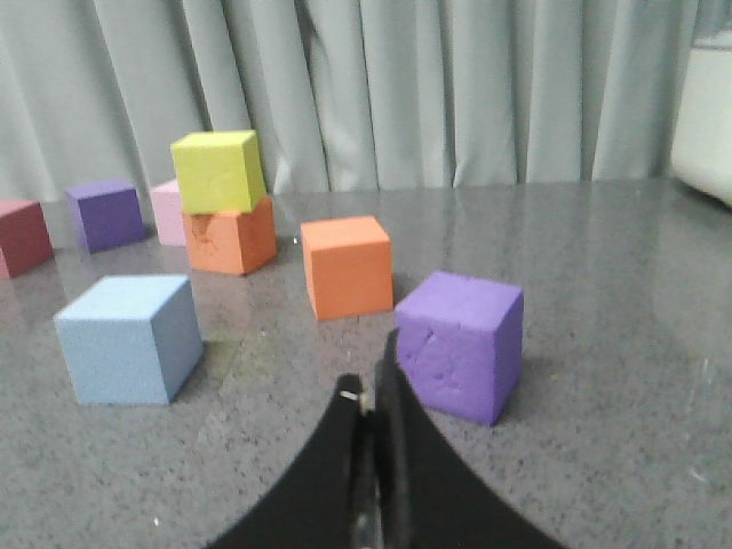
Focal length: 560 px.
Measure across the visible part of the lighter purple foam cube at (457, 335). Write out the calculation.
Real size ≈ 8.1 cm
Opposite edges: (444, 410), (469, 276)
Apparent size = √((469 − 444)² + (410 − 276)²) = 136 px
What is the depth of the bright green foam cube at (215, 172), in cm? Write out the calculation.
Real size ≈ 7.3 cm
Opposite edges: (177, 179), (260, 166)
Apparent size = √((260 − 177)² + (179 − 166)²) = 84 px
Depth = focal length × real size / apparent size = 560 × 7.3 / 84 = 48.7 cm
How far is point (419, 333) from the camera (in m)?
0.313
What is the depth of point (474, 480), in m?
0.075
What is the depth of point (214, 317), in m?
0.454
